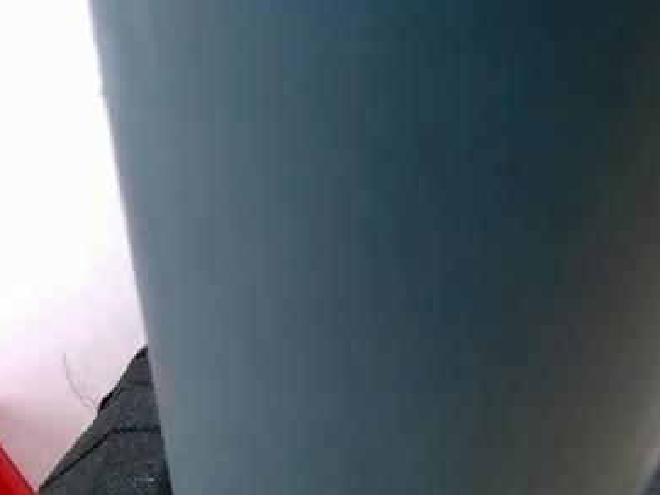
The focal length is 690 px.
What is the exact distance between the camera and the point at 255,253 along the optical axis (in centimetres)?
4.5

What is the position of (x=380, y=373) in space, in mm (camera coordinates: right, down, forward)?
(3, 9, 47)

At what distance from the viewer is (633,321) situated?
4.7cm

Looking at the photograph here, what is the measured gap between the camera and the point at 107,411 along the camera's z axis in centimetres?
7.0

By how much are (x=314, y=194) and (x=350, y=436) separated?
0.77 inches

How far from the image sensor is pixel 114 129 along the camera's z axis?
4.9 cm

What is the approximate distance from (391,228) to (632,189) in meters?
0.014

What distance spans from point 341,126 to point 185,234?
1.4 centimetres

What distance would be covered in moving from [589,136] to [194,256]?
26 millimetres

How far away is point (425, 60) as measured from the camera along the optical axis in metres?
0.037

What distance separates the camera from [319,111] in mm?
39

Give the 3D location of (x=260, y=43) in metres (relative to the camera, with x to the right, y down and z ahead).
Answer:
(-0.004, -0.012, 0.039)

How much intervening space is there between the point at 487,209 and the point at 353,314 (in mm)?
11

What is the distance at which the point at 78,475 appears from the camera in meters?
0.063

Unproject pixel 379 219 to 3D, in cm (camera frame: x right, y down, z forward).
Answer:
(0.3, -0.2, 4.2)

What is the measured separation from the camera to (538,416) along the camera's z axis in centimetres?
5.0

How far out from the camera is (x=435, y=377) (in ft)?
0.155

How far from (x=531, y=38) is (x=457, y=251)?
0.013 meters
